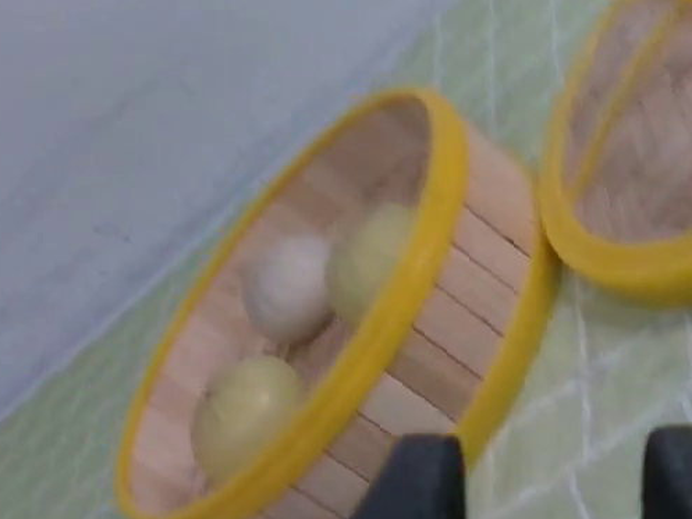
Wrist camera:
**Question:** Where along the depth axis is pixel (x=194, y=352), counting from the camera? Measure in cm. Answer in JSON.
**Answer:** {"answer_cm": 65.8}

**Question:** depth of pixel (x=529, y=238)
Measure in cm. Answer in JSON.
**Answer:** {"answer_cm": 52.3}

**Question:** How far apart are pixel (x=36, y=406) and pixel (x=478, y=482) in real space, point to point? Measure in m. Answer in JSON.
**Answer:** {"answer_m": 0.673}

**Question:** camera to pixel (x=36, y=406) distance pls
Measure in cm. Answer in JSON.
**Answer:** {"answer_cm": 108.4}

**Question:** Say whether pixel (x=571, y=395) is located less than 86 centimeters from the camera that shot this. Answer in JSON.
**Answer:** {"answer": true}

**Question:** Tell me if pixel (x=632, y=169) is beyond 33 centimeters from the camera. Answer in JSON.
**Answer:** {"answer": true}

